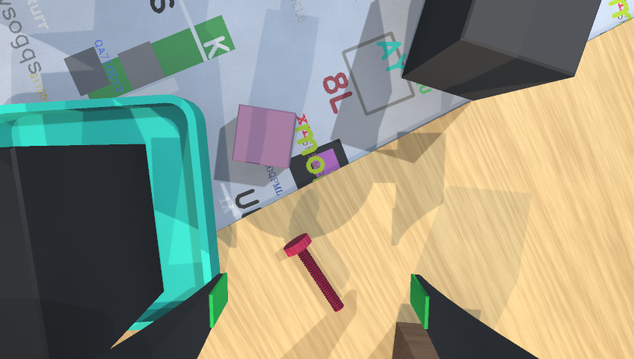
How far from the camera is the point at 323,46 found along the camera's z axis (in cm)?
18.6

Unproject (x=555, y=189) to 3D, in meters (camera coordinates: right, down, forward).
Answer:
(0.126, 0.005, 0.196)

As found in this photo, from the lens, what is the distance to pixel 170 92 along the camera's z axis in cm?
18.6

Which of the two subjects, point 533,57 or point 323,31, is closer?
point 533,57

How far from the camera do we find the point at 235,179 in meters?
0.19

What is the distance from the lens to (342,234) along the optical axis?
195 millimetres

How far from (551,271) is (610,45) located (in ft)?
0.40

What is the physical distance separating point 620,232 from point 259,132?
198 millimetres

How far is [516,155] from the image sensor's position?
0.19 meters

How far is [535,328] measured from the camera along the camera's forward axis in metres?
0.20

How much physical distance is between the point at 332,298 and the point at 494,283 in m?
0.09

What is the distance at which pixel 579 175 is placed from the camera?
0.20 metres

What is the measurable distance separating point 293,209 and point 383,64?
8.7 cm

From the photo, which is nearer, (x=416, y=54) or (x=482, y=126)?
(x=416, y=54)

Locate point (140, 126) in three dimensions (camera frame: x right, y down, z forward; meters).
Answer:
(-0.087, -0.026, 0.183)

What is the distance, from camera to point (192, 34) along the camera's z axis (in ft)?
0.60

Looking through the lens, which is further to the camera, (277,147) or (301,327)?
(301,327)
